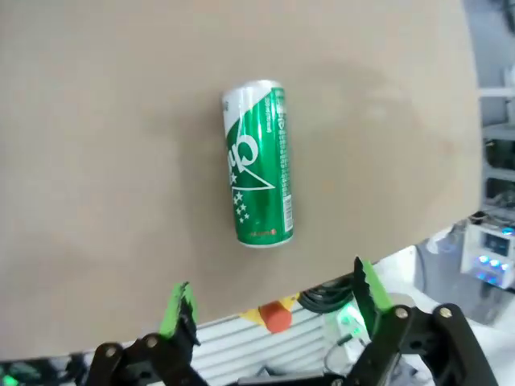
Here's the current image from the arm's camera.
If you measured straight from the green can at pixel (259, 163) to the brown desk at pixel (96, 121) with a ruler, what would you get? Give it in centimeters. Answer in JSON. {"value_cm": 14.4}
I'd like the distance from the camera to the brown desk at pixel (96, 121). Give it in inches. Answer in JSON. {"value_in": 8.5}
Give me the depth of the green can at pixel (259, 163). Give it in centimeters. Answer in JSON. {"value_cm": 22.3}
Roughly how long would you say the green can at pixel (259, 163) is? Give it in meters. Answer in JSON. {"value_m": 0.132}
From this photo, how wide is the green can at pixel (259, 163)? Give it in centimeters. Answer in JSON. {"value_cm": 4.9}
